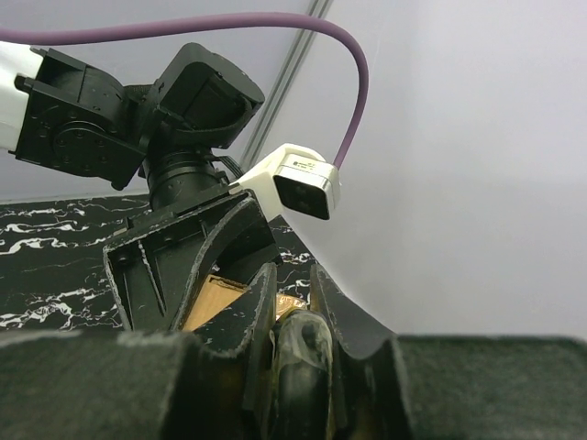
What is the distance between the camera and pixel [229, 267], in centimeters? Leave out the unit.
26.4

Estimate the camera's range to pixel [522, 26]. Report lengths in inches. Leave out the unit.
22.0

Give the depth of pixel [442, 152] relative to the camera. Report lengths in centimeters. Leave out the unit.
67.3

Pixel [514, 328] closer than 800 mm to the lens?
yes

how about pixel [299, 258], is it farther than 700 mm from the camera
yes

